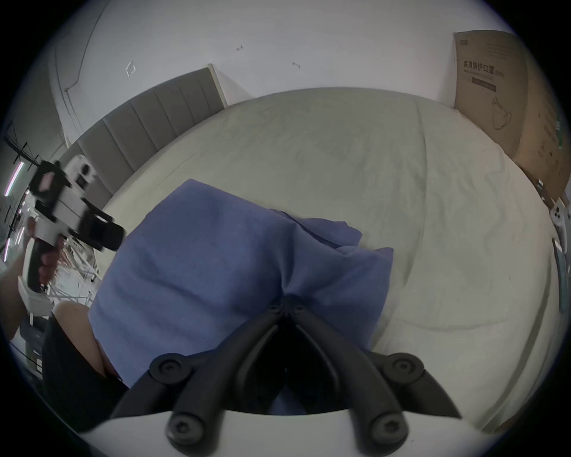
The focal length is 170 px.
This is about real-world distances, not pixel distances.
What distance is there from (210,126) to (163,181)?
377 millimetres

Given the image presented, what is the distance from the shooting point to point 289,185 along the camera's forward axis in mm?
178

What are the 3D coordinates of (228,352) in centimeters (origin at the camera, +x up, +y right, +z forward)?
(-4.9, -2.2, 5.3)

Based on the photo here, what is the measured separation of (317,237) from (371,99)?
0.569 m

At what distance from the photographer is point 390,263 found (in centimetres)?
10.0

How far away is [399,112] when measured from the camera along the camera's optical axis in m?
0.295

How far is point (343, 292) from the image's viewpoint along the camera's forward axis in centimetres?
10.0

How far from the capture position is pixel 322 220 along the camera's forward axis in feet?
0.458

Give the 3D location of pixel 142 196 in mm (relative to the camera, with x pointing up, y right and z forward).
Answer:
(74, -328, 293)

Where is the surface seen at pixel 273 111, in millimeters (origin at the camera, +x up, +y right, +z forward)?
(354, -36, 431)

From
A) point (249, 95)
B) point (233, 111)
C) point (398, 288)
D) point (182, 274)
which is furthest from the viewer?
point (249, 95)

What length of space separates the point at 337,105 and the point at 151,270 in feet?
1.739

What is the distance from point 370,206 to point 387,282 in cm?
7.1

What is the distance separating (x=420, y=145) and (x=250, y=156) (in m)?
0.274

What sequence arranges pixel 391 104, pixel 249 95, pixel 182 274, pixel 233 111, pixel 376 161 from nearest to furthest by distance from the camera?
pixel 182 274 < pixel 376 161 < pixel 391 104 < pixel 233 111 < pixel 249 95

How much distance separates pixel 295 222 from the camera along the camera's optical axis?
5.80 inches

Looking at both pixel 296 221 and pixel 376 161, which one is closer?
pixel 296 221

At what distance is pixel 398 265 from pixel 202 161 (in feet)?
1.129

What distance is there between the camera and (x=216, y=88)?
84.7 cm

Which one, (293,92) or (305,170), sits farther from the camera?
(293,92)

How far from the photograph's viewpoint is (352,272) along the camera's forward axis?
4.07 inches

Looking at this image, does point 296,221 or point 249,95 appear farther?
point 249,95

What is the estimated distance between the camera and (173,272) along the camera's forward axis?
13.2 cm
